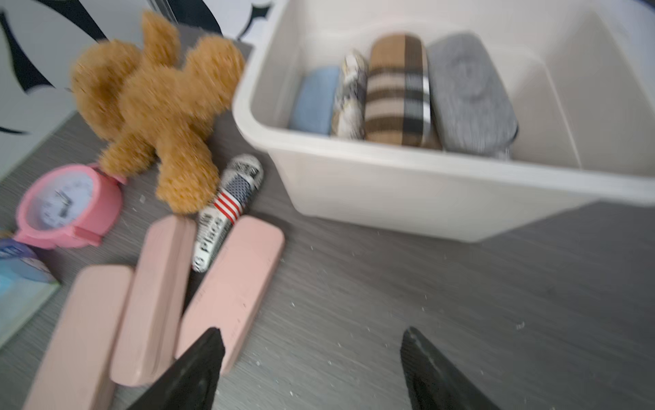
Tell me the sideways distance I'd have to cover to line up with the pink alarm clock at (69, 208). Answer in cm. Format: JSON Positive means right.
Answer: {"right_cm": -34.1}
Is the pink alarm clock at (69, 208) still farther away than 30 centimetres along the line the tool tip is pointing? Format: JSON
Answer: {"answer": false}
